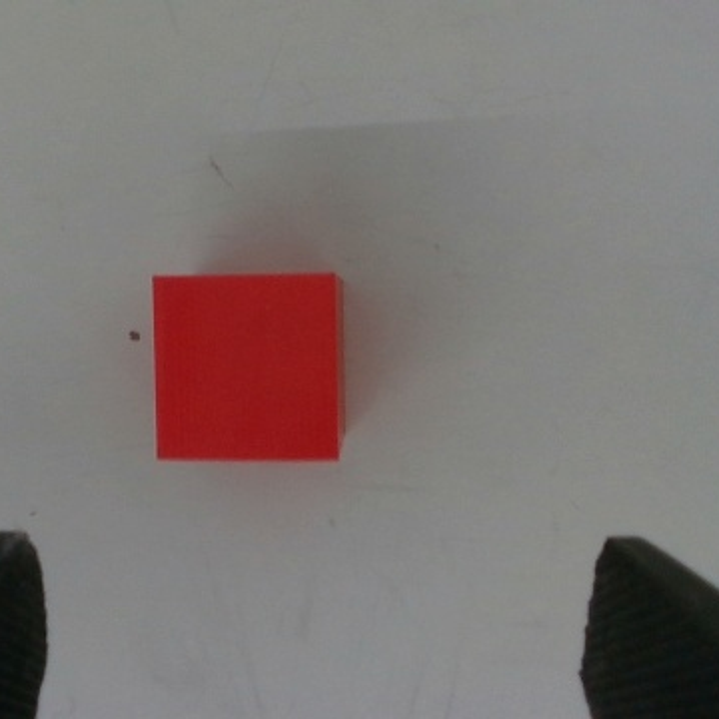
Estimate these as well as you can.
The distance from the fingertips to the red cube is 0.13 m.
